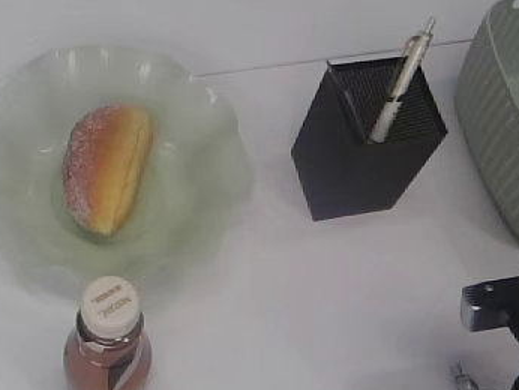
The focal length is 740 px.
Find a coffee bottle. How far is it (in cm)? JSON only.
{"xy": [108, 347], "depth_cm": 40.9}
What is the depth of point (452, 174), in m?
0.65
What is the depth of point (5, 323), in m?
0.56
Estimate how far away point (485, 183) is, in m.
0.64
